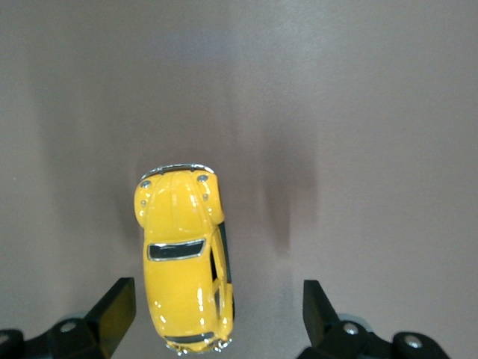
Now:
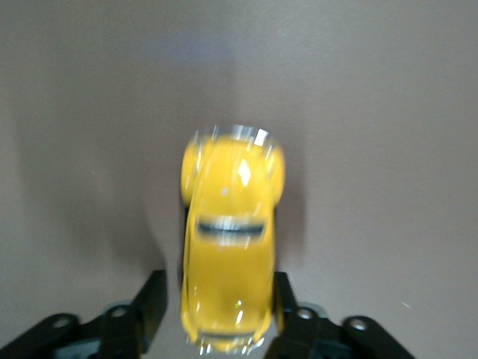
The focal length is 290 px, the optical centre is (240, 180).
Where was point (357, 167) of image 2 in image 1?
out of view
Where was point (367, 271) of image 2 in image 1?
out of view
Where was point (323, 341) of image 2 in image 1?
on the gripper
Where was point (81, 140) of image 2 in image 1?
out of view
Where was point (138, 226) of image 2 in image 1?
out of view
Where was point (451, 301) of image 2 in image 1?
out of view
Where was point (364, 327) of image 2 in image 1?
on the gripper
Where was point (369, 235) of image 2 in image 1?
out of view
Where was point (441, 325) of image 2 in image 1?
out of view
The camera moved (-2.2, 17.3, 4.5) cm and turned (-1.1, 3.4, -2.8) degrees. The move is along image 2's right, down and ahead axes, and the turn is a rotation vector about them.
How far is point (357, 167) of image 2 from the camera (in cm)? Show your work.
Match in image 1: out of view, so can't triangulate
Estimated depth ≈ 15.1 cm
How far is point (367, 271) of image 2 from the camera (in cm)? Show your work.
Match in image 1: out of view, so can't triangulate
Estimated depth ≈ 16.1 cm
